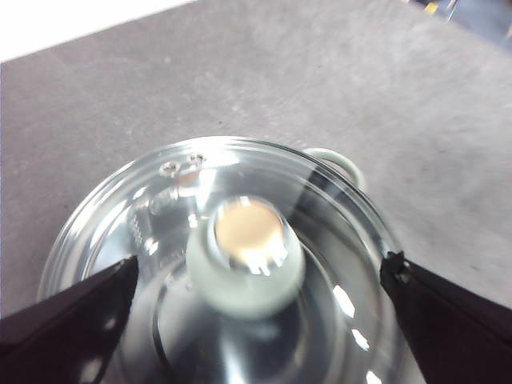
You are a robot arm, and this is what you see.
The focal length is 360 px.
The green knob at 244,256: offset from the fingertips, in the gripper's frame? 0.9 centimetres to the left, 3.1 centimetres down, 6.0 centimetres forward.
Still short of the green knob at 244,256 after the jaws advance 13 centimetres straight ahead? No.
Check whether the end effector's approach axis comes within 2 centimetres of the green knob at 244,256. No.
